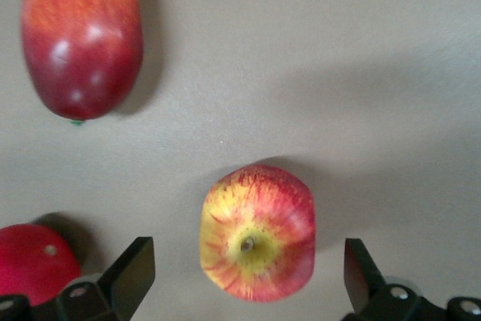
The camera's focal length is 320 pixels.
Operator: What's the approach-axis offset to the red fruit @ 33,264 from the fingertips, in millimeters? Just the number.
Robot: 30
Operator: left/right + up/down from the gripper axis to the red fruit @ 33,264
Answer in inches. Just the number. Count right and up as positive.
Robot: (-5.3, -0.8)
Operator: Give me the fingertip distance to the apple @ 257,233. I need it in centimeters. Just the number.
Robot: 1.4
